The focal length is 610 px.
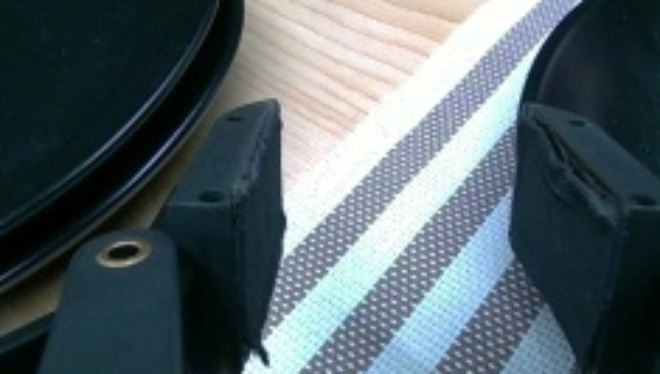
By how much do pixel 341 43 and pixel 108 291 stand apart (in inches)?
6.32

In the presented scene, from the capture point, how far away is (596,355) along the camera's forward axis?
7.9cm

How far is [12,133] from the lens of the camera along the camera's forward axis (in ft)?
0.556

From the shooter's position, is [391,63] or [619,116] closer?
[619,116]

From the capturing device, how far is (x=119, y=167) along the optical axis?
14.0 cm

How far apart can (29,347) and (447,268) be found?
101 mm

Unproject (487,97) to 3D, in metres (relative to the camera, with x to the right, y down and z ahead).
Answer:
(0.048, -0.028, 0.185)

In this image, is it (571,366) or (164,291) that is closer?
(164,291)

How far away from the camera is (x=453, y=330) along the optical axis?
5.41 inches

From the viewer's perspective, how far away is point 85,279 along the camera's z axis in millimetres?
66

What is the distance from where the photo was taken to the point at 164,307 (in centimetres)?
6.2

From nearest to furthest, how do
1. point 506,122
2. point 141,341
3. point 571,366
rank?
point 141,341 < point 571,366 < point 506,122

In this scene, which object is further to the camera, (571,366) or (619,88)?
(619,88)

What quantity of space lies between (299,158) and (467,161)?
48mm

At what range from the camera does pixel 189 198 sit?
7.5 centimetres

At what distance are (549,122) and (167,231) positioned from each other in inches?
2.32

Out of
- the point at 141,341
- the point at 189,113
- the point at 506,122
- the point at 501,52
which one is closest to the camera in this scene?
the point at 141,341

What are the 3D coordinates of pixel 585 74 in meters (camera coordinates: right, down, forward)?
(0.068, -0.030, 0.157)

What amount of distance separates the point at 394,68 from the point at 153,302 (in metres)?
0.150

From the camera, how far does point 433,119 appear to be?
0.181m

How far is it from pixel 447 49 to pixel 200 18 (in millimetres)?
84

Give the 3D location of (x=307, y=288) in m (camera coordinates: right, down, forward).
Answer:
(-0.005, 0.024, 0.149)

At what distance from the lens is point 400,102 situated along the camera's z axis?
0.187 metres
